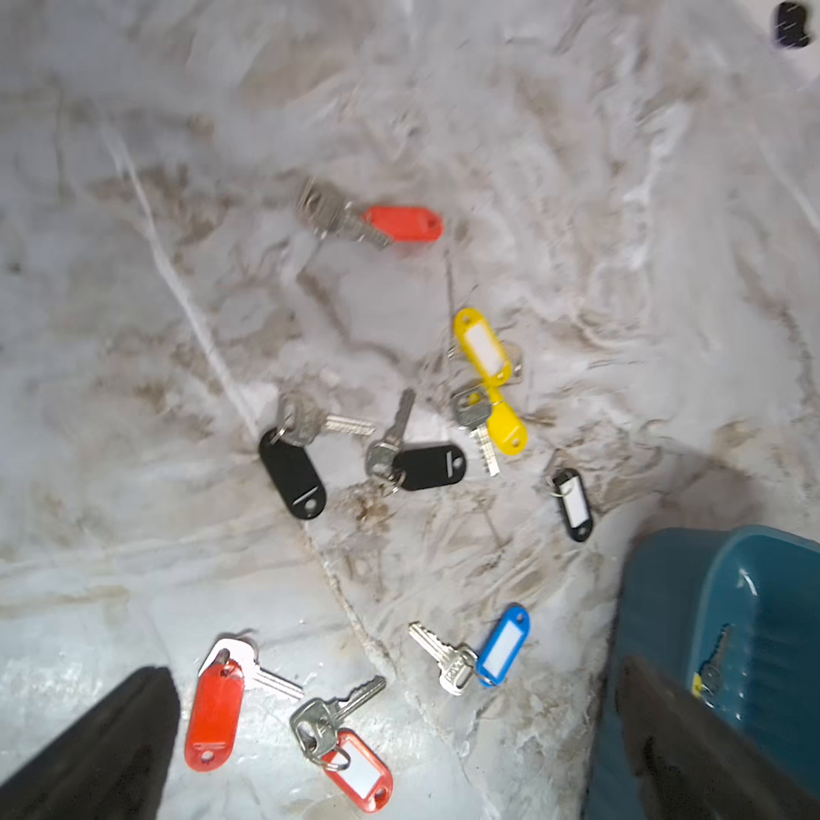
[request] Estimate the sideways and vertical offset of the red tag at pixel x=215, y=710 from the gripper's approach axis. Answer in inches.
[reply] left by 3.4, then down by 4.9
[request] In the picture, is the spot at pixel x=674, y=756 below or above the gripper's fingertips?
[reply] below
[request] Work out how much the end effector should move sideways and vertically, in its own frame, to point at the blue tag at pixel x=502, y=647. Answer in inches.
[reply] right by 2.5, then down by 5.9
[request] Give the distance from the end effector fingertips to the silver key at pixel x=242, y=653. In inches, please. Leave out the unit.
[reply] 6.4
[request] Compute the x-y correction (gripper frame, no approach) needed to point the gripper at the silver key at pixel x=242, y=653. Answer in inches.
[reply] left by 3.0, then down by 4.3
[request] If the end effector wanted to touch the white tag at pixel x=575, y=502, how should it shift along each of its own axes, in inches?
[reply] right by 4.6, then down by 3.5, then forward by 7.3
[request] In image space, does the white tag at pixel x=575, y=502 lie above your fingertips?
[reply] yes
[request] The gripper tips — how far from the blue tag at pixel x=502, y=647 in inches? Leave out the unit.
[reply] 8.2
